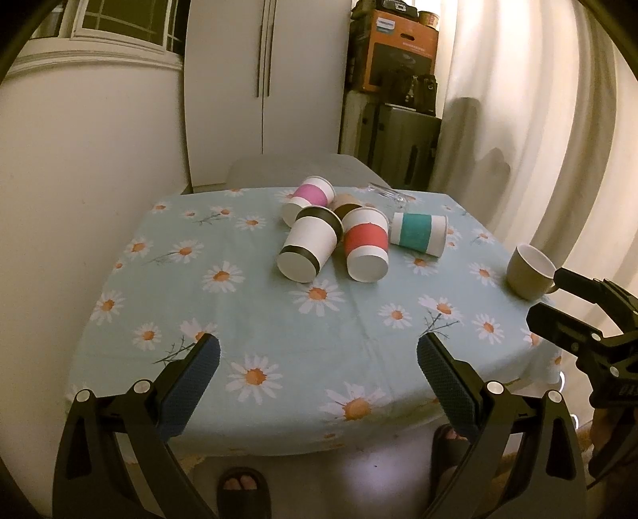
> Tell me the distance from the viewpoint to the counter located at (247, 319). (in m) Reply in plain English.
The counter located at (247, 319) sits about 0.273m away.
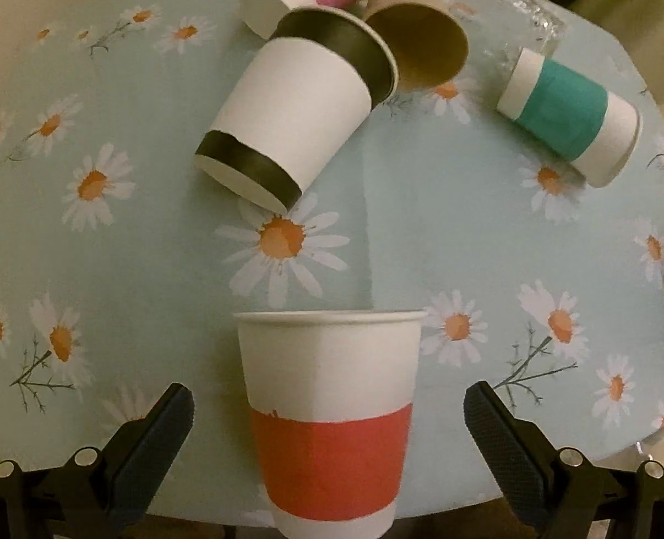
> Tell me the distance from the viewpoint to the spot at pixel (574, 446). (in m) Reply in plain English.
The spot at pixel (574, 446) sits about 0.156m away.
